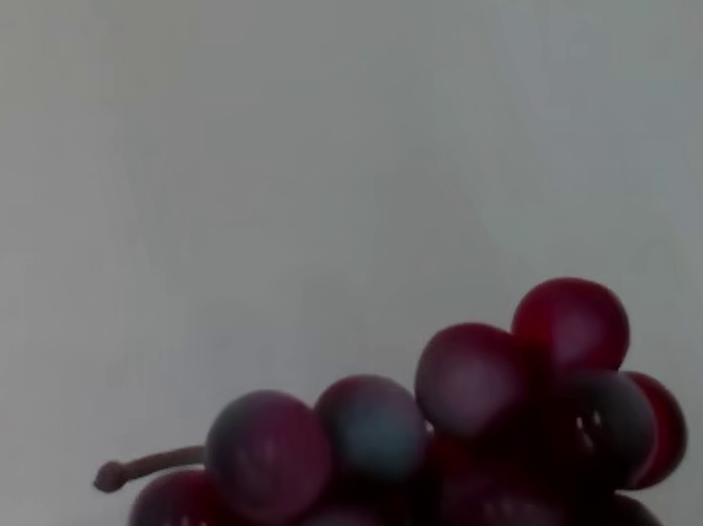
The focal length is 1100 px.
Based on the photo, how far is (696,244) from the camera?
0.801ft

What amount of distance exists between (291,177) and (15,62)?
0.08 metres

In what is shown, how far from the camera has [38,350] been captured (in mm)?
239

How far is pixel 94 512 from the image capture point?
0.22 m

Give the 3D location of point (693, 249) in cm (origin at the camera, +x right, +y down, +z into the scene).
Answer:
(7.4, -0.3, 24.4)

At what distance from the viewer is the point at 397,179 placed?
25.4cm

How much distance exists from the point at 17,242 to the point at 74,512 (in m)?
0.07

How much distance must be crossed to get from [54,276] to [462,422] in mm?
124

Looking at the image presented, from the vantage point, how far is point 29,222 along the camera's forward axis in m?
0.25

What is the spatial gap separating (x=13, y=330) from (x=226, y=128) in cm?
6.8

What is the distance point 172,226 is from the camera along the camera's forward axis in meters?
0.25

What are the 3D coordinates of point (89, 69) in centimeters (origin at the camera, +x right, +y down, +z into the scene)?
(-6.5, -4.8, 27.1)

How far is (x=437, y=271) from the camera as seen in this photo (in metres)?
0.24

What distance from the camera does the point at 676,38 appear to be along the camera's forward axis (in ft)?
0.88

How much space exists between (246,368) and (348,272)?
0.103 feet

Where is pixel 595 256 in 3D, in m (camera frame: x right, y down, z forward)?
(0.053, -0.001, 0.244)

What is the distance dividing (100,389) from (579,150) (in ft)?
0.40

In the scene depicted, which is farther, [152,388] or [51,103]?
[51,103]

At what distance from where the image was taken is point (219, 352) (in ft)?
0.78
